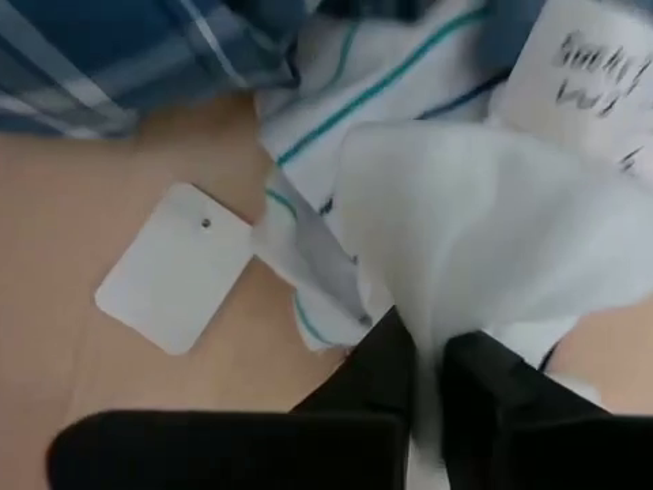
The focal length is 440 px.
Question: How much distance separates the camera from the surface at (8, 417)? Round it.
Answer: about 16 centimeters

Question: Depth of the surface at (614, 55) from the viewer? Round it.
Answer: about 9 centimeters

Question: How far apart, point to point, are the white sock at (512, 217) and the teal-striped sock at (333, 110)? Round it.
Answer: about 6 centimeters

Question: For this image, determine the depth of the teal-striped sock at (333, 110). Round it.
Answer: about 13 centimeters

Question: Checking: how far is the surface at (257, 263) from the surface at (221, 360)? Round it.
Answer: about 4 centimeters

